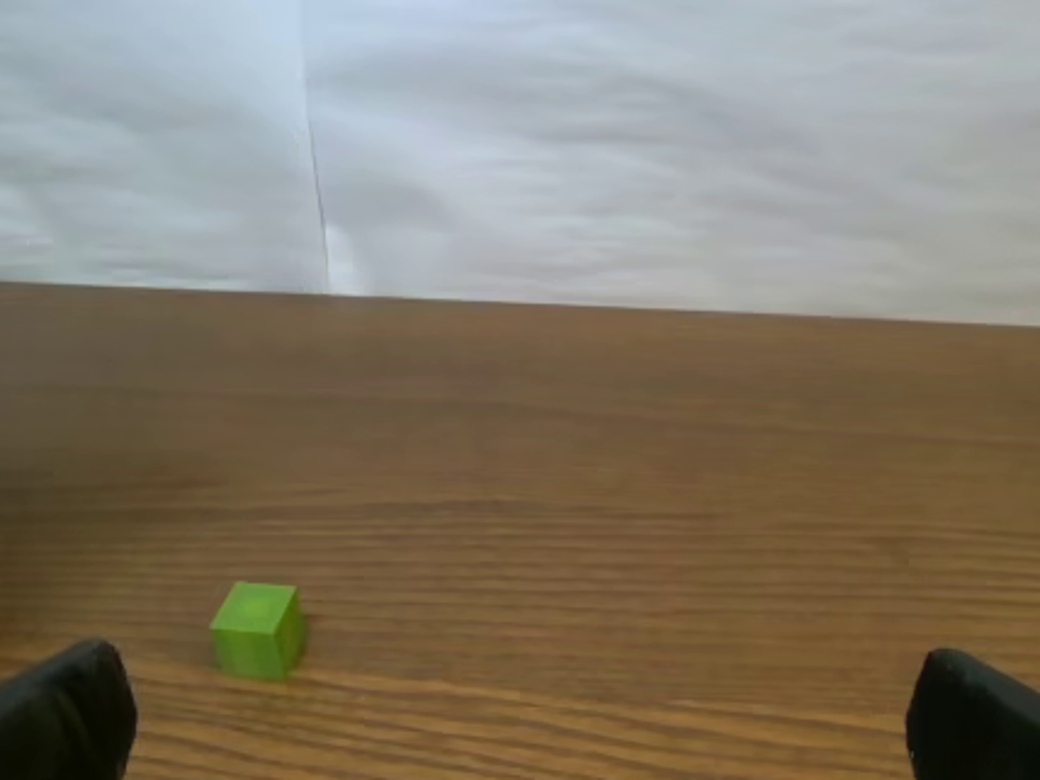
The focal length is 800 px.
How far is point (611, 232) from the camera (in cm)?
59.9
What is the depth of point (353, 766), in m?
0.28
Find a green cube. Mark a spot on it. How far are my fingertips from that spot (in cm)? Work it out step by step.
Where the fingertips would meet: pixel (524, 681), depth ≈ 9.8 cm
Green cube: pixel (261, 630), depth ≈ 30.5 cm
Ahead = object depth - fingertip depth = 30.5 - 9.8 = 20.7 cm
Right of the fingertips ≈ -10.0 cm
Down from the fingertips ≈ 4.2 cm
Distance = √(ahead² + right² + down²) = √(20.7² + (-10.0)² + 4.2²) = 23.4 cm
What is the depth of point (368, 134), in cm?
58.0
